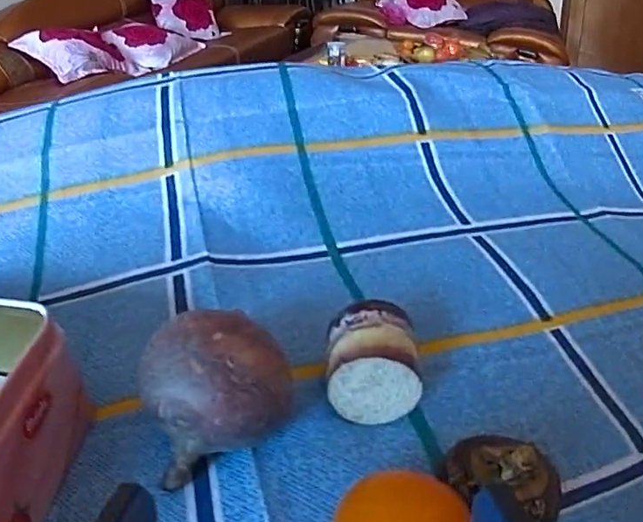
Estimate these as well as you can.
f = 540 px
I'm trying to figure out if the spot at pixel (x=35, y=91) or the spot at pixel (x=577, y=4) is closer to the camera. Which?
The spot at pixel (x=35, y=91).
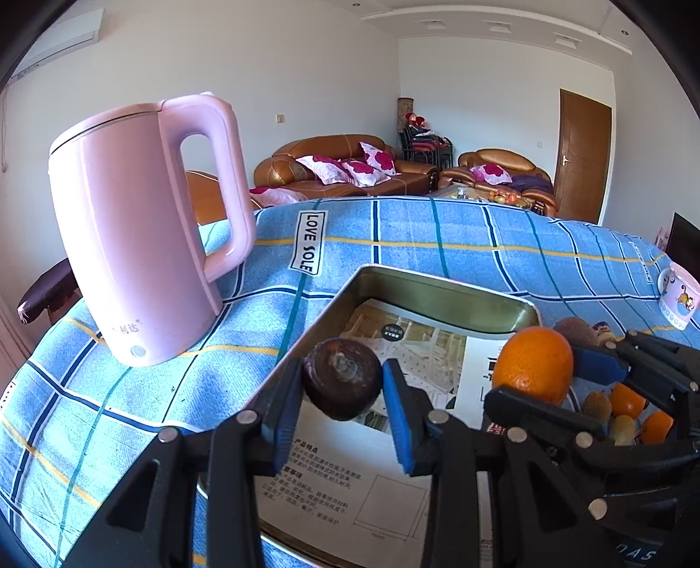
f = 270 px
I'm trying to figure out if the spot at pixel (x=168, y=370) or the spot at pixel (x=399, y=136) is closer to the camera. Which?
The spot at pixel (x=168, y=370).
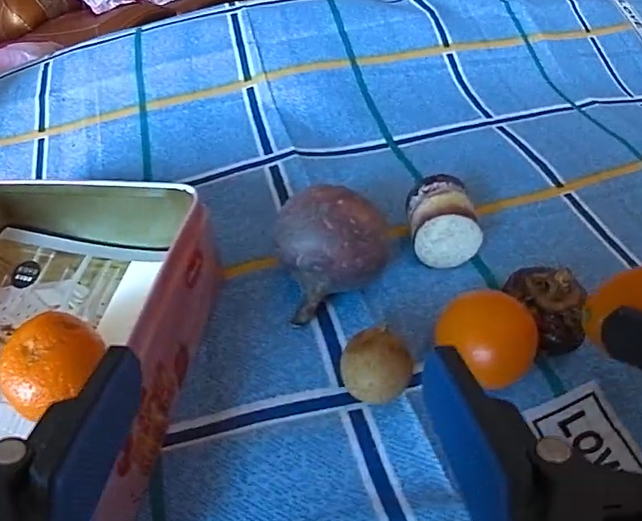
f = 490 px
I'm trying to figure out if the spot at pixel (x=350, y=280) or the spot at pixel (x=486, y=415) is closer to the camera. Which?
The spot at pixel (x=486, y=415).
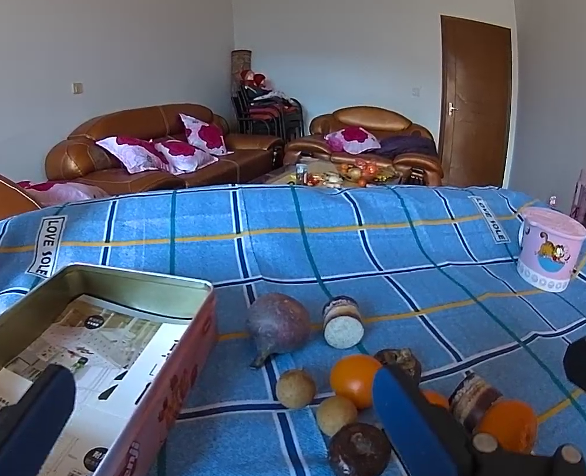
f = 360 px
I'm trying to figure out if the spot at pixel (x=458, y=208) or the spot at pixel (x=515, y=131) is closer to the camera. Which?
The spot at pixel (x=458, y=208).
